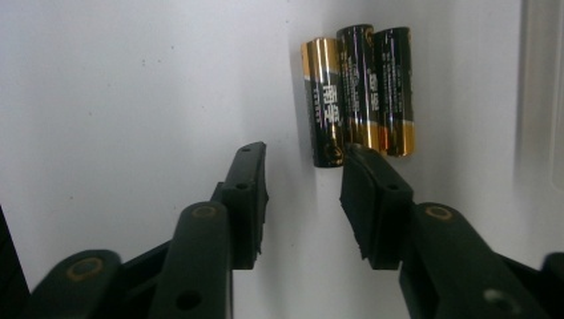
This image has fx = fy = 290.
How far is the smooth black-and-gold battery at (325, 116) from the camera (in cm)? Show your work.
True span ≈ 4.9 cm
Edge pixels: (317, 39), (331, 166)
Span in the image = √((331 - 317)² + (166 - 39)²) = 128 px
Depth = focal length · true span / span in the image = 290 · 4.9 / 128 = 11.1 cm
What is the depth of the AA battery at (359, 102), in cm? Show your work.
True span ≈ 4.4 cm
Edge pixels: (354, 26), (363, 144)
Span in the image = √((363 - 354)² + (144 - 26)²) = 118 px
Depth = focal length · true span / span in the image = 290 · 4.4 / 118 = 10.8 cm
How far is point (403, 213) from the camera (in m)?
0.074
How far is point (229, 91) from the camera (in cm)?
11.9
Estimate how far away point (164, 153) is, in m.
0.122
